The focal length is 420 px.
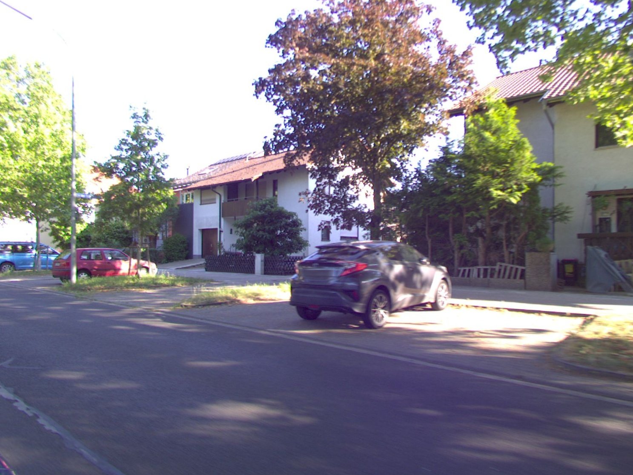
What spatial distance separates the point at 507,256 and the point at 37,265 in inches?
911

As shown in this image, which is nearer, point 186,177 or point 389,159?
point 389,159

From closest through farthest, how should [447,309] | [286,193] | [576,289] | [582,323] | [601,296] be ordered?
1. [582,323]
2. [447,309]
3. [601,296]
4. [576,289]
5. [286,193]

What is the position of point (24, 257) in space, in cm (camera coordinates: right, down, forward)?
(-1633, 112, 2391)

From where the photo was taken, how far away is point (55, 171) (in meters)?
21.9

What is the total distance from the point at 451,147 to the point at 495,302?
685cm

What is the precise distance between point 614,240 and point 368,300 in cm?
1052

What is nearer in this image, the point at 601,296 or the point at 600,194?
the point at 601,296

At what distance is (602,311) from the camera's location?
8368 millimetres

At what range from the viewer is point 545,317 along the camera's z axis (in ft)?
27.2

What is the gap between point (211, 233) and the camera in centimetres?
3060

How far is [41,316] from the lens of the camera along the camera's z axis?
30.9 ft

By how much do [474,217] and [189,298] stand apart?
10.3m

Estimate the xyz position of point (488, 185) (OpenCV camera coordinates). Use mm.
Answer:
(5152, -1531, 12685)

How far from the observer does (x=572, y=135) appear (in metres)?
15.0

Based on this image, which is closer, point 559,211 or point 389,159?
point 559,211

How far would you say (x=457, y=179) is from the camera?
13.3 meters

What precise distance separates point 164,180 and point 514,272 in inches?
492

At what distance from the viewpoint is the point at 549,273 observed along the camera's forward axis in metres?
12.5

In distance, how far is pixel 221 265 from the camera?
2299cm

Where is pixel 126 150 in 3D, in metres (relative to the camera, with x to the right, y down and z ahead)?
(-7.32, -3.27, 16.46)

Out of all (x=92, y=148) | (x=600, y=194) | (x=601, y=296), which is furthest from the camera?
(x=92, y=148)

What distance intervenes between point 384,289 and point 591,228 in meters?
10.8
